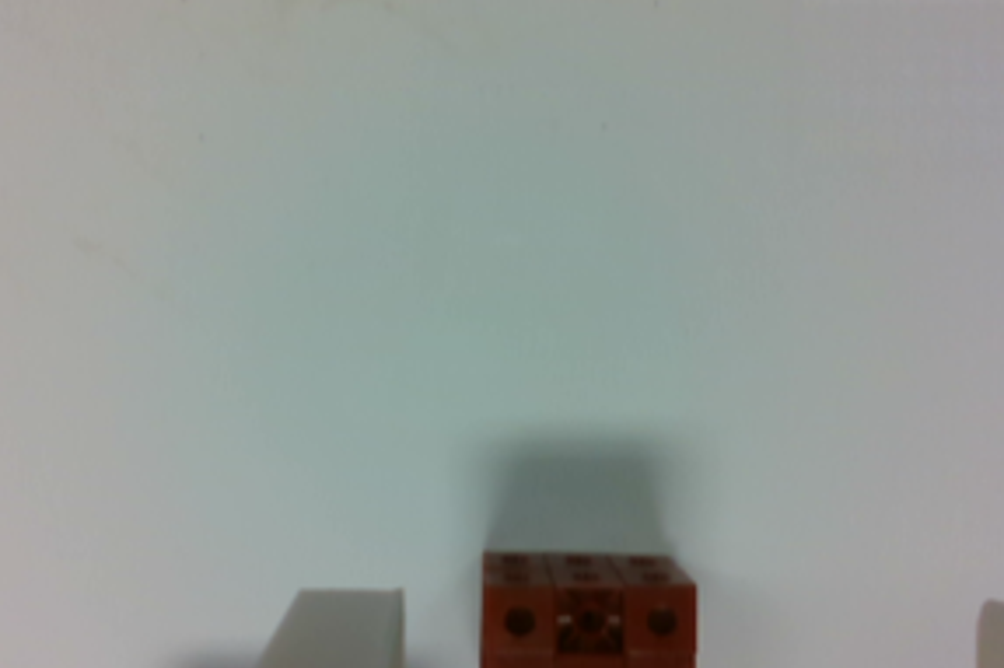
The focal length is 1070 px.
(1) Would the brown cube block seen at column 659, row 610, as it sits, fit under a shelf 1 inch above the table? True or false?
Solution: False
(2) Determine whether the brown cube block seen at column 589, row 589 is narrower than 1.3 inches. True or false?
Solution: True
